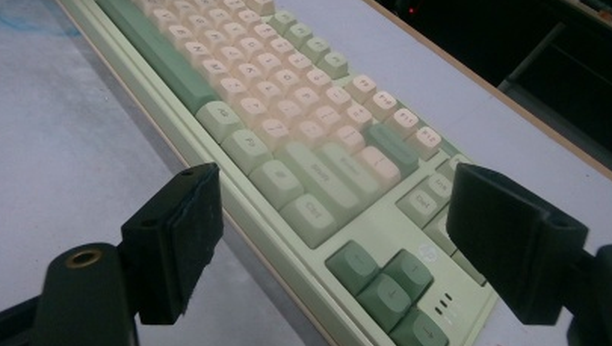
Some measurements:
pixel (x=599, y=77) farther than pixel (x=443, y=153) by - 1.044 metres
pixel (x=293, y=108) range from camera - 0.192 metres
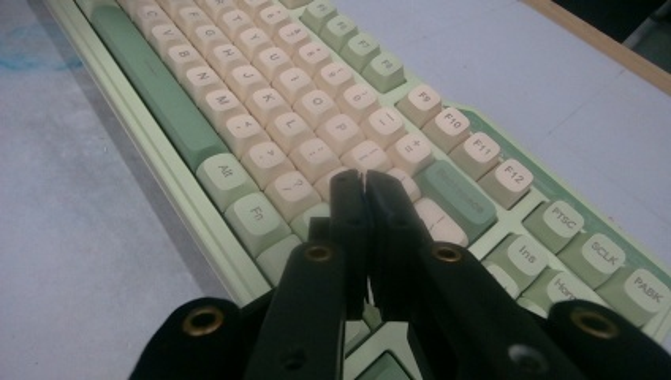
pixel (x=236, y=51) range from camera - 0.179 metres
